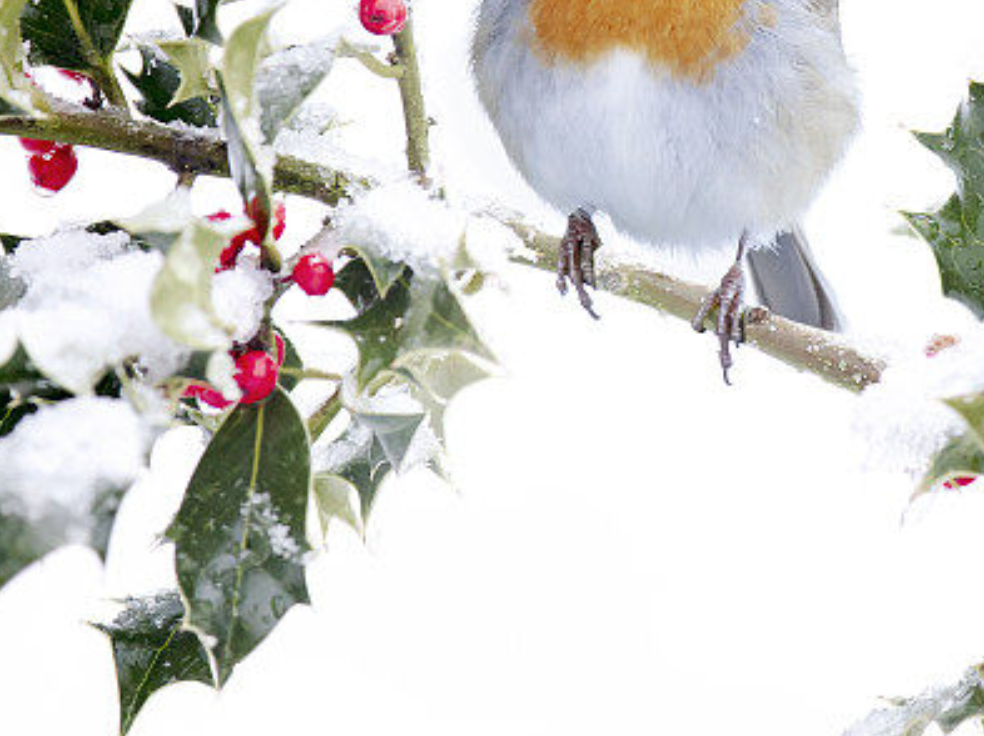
[request] Would you mind estimating how wide the holly leaf at (246, 529) is? Measure in inches. Round it.
[reply] 1 inch
[request] What depth does the camera see the holly leaf at (246, 529) at? Measure in inches. Round it.
[reply] 20 inches
